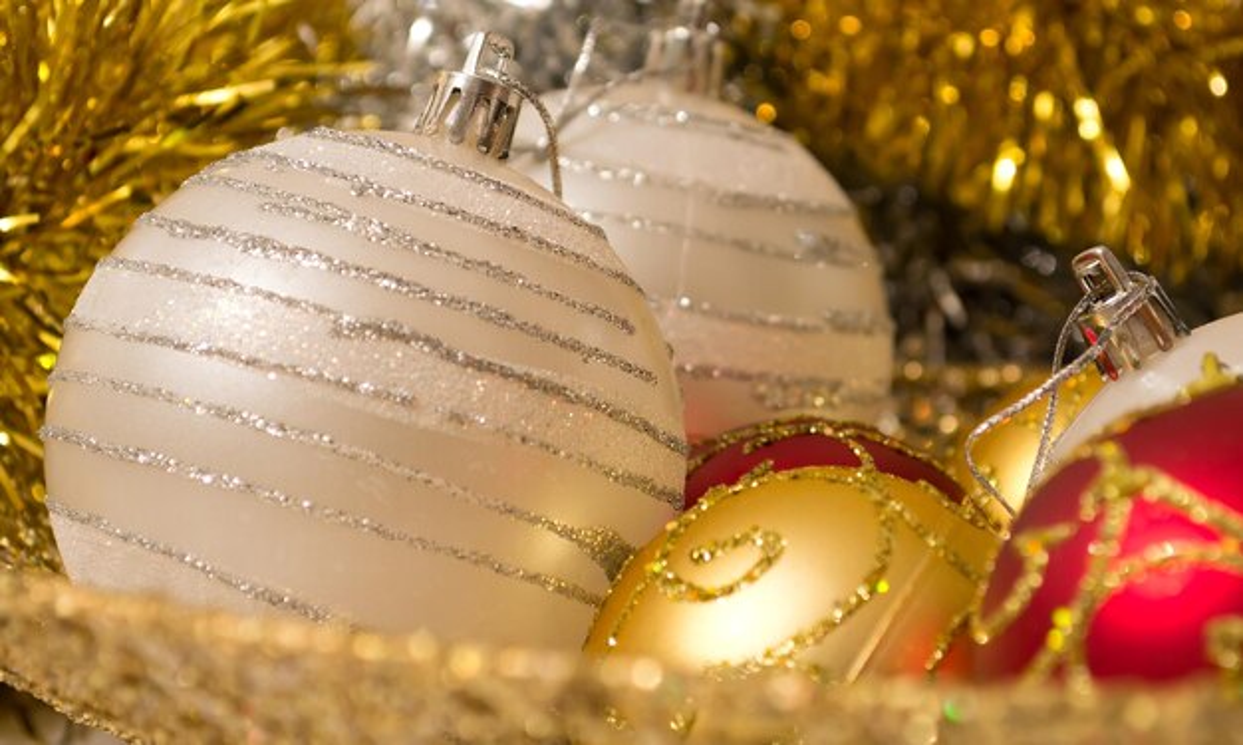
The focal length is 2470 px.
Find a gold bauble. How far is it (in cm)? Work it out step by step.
Location: (805, 569)
Opposite edges: (598, 616), (991, 529)
Size in pixels = √((991 - 598)² + (616 - 529)²) = 403 px
Actual size ≈ 5.1 cm
Depth = focal length · actual size / size in pixels = 2470 · 5.1 / 403 = 31.3 cm
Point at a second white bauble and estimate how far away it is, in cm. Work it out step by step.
Location: (733, 255)
Opposite edges: (586, 92), (872, 422)
Size in pixels = √((872 - 586)² + (422 - 92)²) = 437 px
Actual size ≈ 6.9 cm
Depth = focal length · actual size / size in pixels = 2470 · 6.9 / 437 = 39.0 cm
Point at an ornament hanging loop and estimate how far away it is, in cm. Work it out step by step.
Location: (1108, 338)
Opposite edges: (979, 485), (1150, 277)
Size in pixels = √((1150 - 979)² + (485 - 277)²) = 269 px
Actual size ≈ 3.6 cm
Depth = focal length · actual size / size in pixels = 2470 · 3.6 / 269 = 33.1 cm
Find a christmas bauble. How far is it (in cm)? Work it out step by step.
Location: (366, 398)
Opposite edges: (56, 380), (676, 416)
Size in pixels = √((676 - 56)² + (416 - 380)²) = 621 px
Actual size ≈ 8.1 cm
Depth = focal length · actual size / size in pixels = 2470 · 8.1 / 621 = 32.2 cm
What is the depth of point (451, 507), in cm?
31.6
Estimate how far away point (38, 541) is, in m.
0.38
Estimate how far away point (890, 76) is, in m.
0.51
